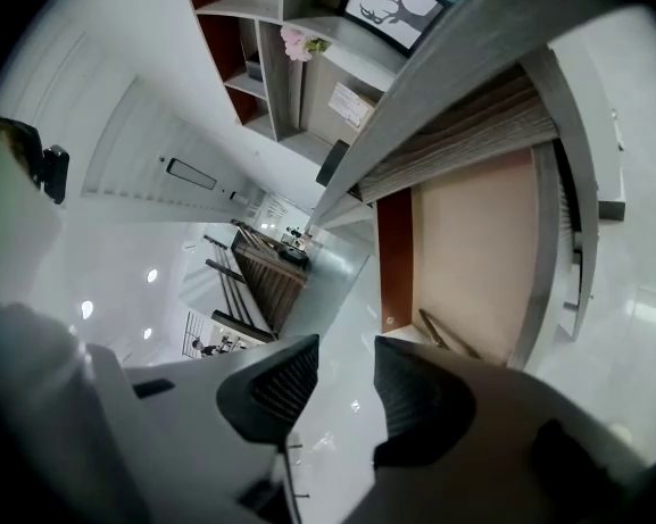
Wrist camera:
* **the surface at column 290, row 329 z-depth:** 2.42 m
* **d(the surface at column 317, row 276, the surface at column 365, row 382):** 1.49 m
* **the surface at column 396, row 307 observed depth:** 0.23 m
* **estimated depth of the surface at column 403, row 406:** 0.07 m
